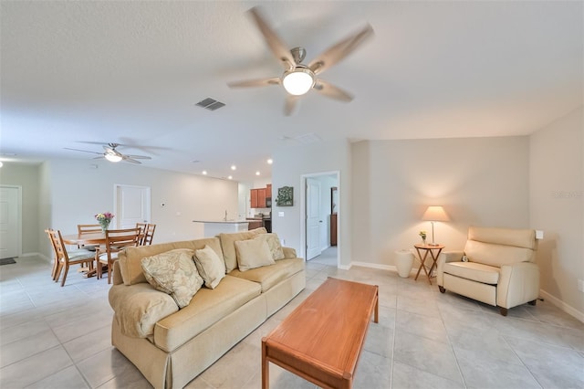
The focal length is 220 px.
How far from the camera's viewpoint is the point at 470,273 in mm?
2875

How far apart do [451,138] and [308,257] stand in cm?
377

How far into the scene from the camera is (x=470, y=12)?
4.75 ft

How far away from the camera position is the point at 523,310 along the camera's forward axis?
8.93ft

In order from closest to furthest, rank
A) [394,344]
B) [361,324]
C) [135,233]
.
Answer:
[361,324], [394,344], [135,233]

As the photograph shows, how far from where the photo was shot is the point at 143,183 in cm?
694

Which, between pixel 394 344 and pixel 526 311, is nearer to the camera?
pixel 394 344

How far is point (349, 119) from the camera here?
11.1 ft

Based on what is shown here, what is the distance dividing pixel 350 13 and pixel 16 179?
30.1ft

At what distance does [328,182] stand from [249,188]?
453cm

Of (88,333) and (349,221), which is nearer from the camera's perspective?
(88,333)

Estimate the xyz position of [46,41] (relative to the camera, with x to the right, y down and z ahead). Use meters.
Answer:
(-1.88, -1.17, 1.66)

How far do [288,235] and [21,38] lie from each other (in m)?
4.56

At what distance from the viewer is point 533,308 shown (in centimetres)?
279

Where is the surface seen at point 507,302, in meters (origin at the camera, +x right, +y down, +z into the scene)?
(2.54, 1.27, 2.55)

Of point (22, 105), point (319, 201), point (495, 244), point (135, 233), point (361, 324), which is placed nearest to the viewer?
point (361, 324)

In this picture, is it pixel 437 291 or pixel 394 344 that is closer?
pixel 394 344

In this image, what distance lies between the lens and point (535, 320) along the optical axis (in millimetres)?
2492

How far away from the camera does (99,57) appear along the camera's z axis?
1855 millimetres

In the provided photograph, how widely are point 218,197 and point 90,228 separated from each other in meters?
4.32

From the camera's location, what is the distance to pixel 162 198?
7.43m

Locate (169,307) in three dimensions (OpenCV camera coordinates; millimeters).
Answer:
(-966, 887, 1701)

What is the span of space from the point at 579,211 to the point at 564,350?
1.64m
